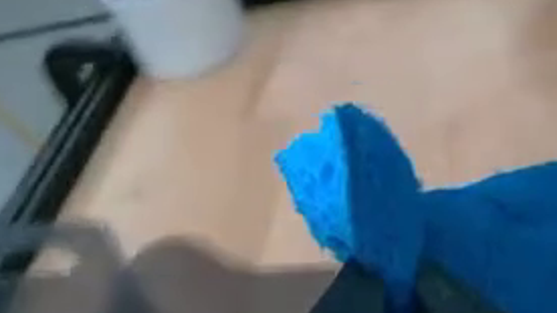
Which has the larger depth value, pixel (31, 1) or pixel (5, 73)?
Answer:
pixel (31, 1)
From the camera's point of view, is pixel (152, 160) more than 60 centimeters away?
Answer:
no
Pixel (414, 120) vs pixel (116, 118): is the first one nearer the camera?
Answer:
yes
